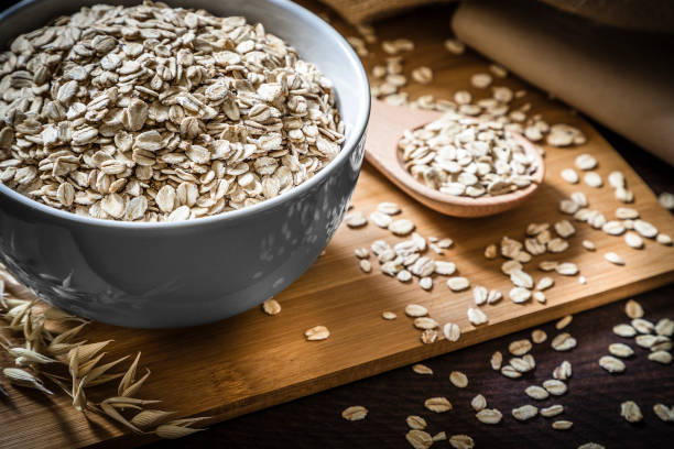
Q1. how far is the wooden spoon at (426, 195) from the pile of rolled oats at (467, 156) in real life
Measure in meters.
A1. 0.026 m

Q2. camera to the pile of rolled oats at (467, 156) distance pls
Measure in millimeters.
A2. 444 mm

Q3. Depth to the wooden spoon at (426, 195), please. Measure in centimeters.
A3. 43.8 cm

